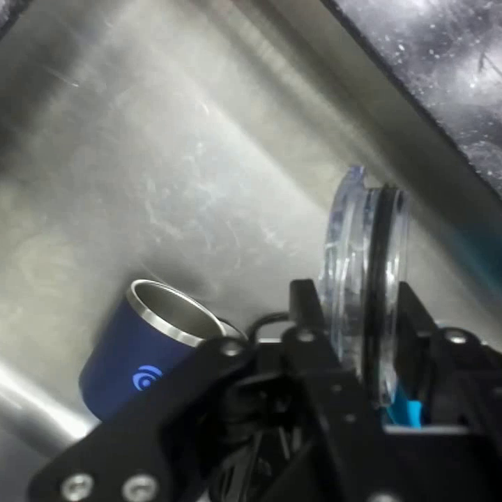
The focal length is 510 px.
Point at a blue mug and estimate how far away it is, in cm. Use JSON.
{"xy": [161, 323], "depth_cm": 37.7}
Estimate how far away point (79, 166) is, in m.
0.415
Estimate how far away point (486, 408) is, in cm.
9.3
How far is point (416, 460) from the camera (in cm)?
8.9
